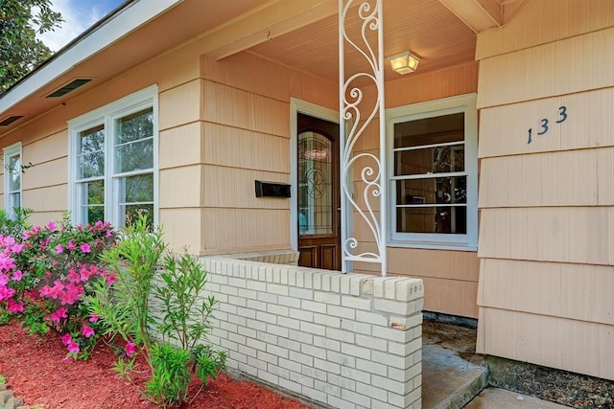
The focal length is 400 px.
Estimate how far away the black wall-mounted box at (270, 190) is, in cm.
372.8
